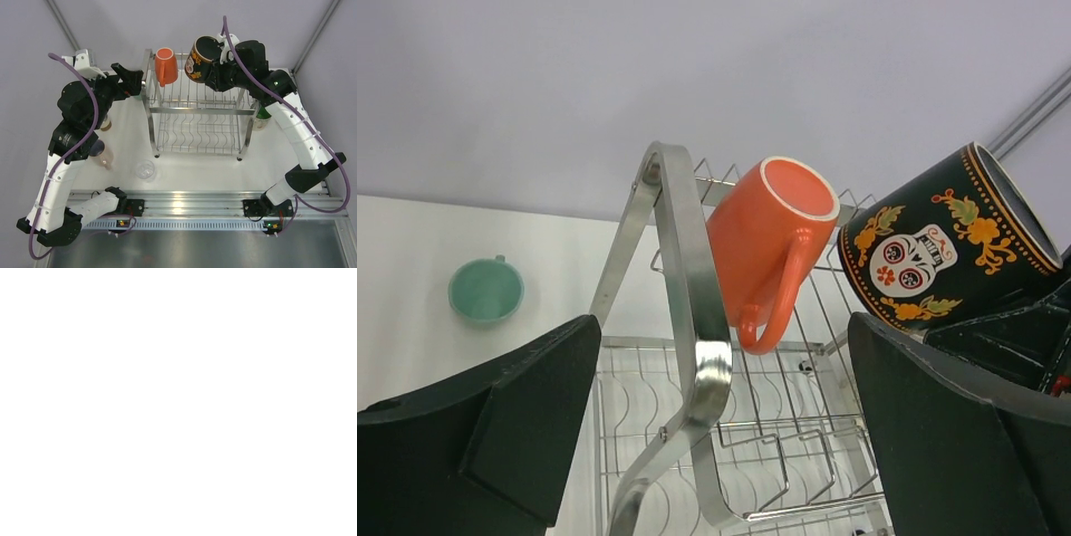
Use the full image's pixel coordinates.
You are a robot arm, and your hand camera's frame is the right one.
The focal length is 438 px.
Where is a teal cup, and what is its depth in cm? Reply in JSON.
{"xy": [487, 290], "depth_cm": 59.2}
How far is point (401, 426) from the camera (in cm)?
6.0
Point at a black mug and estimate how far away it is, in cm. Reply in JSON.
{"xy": [937, 251], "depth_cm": 27.5}
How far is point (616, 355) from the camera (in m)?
0.630
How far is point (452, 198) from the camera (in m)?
0.669
